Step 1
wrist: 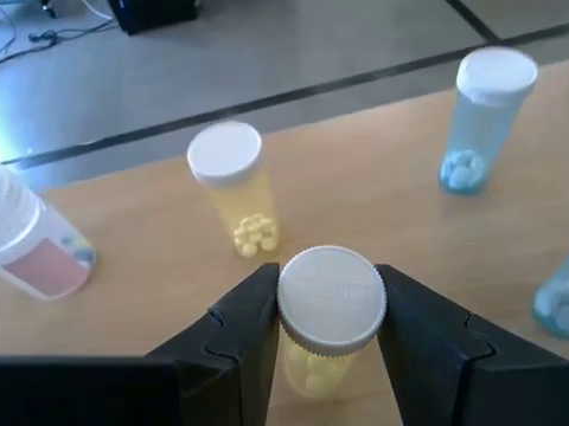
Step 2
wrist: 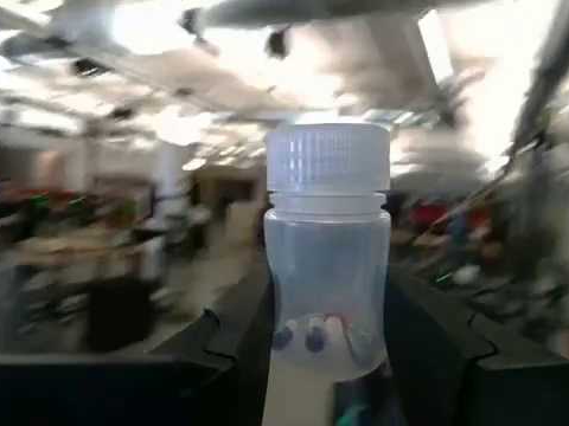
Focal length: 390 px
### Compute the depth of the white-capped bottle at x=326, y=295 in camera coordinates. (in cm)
Maybe 9.6 centimeters.

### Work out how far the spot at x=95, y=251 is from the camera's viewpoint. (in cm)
335.7 centimeters.

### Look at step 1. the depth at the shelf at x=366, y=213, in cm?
The shelf at x=366, y=213 sits about 18.6 centimeters away.

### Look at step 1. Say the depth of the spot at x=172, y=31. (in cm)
Roughly 234.1 centimeters.

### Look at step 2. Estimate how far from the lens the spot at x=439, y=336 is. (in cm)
Close to 6.8 centimeters.

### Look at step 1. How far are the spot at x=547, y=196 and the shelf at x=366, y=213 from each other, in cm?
Roughly 8.5 centimeters.

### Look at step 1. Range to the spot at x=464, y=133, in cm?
Roughly 16.0 centimeters.

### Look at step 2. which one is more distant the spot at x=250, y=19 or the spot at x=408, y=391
The spot at x=250, y=19 is the more distant one.

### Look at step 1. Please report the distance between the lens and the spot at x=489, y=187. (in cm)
The depth is 18.3 centimeters.

